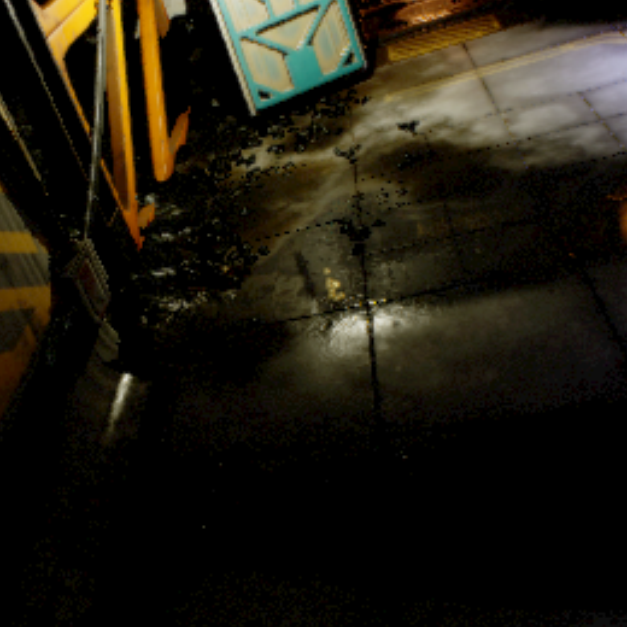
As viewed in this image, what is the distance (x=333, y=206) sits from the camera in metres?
7.80

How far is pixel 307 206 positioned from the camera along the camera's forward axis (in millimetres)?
7956

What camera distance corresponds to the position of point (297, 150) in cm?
918

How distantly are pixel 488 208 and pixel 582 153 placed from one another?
1067 mm

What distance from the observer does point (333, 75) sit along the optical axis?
10.2m

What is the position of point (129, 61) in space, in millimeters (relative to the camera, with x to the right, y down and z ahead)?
(-2701, -3636, 10776)

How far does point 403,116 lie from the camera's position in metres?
9.15

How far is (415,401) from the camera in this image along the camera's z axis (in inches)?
206

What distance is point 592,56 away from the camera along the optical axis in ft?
29.8

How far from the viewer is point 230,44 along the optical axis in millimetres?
9867

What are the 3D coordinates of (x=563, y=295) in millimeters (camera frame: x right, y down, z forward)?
(1649, -131, 5799)

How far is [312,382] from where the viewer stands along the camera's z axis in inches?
222

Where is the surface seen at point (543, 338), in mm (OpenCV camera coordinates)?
(1438, 162, 5470)
